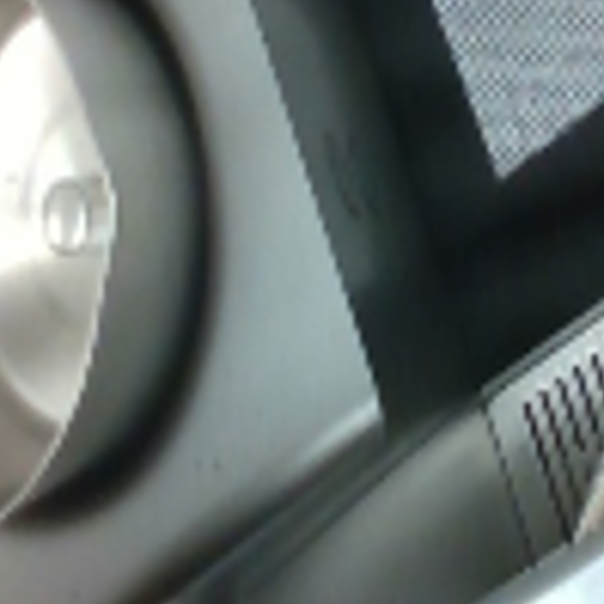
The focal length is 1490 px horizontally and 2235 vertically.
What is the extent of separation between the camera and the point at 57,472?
0.33m

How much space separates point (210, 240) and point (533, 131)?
149 mm

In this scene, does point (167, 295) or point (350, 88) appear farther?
point (350, 88)

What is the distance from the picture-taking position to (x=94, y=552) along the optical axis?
0.36m

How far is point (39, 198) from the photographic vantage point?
1.288 ft

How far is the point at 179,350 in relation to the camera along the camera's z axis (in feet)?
1.17

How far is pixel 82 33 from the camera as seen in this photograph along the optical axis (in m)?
0.33

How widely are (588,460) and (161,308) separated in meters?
0.16

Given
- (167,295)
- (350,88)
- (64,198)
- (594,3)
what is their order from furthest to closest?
(594,3) → (350,88) → (64,198) → (167,295)

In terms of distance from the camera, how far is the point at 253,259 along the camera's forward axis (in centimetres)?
35.1

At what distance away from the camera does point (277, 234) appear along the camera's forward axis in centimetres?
35.0

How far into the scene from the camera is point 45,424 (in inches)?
15.17

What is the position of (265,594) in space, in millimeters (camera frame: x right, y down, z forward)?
(-6, 33, 253)

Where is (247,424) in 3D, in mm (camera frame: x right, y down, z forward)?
(-13, 19, 352)

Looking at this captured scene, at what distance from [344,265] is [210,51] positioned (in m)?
0.05

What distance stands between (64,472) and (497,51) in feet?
0.64

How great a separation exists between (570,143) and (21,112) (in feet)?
0.56

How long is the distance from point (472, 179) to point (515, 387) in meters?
0.05

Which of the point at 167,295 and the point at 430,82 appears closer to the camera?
the point at 167,295

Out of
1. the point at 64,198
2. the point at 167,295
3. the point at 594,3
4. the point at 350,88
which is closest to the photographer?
the point at 167,295

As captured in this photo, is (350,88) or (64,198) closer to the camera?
(64,198)

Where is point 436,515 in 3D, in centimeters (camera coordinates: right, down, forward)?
(3.8, 4.1, 42.4)

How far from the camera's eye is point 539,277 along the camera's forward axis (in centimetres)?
46.5
